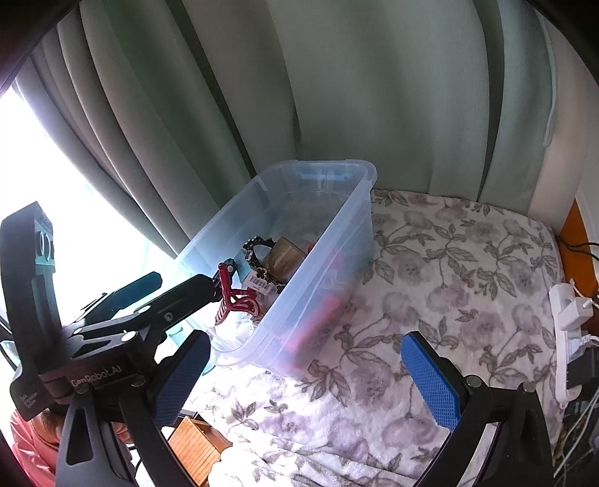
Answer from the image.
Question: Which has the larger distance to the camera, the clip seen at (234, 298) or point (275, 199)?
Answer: point (275, 199)

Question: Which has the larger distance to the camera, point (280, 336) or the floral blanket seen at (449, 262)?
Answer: the floral blanket seen at (449, 262)

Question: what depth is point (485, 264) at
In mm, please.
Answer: 288 millimeters

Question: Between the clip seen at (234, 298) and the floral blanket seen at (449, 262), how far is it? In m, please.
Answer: 0.338 meters

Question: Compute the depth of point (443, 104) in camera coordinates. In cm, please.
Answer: 23.6 centimeters

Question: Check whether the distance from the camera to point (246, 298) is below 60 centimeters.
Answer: yes

